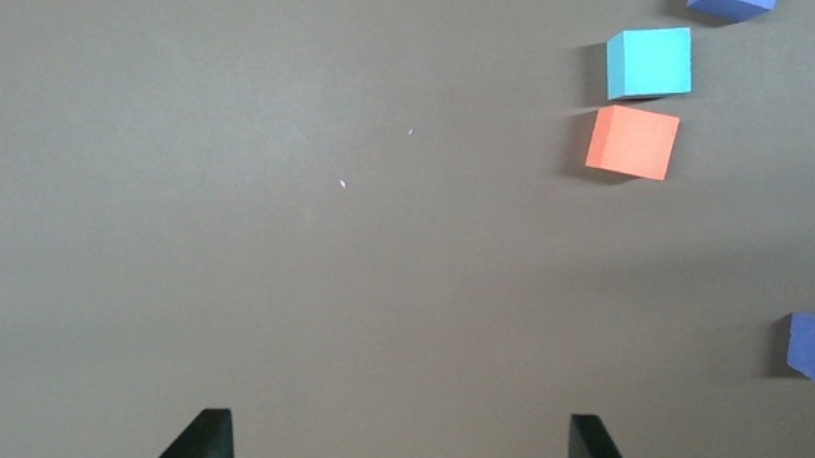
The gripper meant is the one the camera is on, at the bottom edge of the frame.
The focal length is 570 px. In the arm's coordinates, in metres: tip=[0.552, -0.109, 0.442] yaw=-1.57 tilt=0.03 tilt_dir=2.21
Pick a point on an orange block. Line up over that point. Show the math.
Orange block: at (631, 140)
Spot straight below the gripper: (437, 241)
Offset right in the image ≈ 0.185 m
Offset up in the image ≈ 0.101 m
Image right, in the arm's axes = (cos(yaw), sin(yaw)) = (cos(-1.57), sin(-1.57)) = (0.001, -1.000)
Image up, in the arm's axes = (-sin(yaw), cos(yaw)) = (1.000, 0.001)
Move = offset right × image right + offset up × image up = 0.185 × (0.001, -1.000) + 0.101 × (1.000, 0.001) = (0.101, -0.185) m
Goal = tip + move = (0.552, -0.109) + (0.101, -0.185) = (0.653, -0.294) m
Distance to move = √(0.101² + (-0.185)²) = 0.211 m
Lined up before moving (within 0.02 m)? 0.211 ≥ 0.02, so no
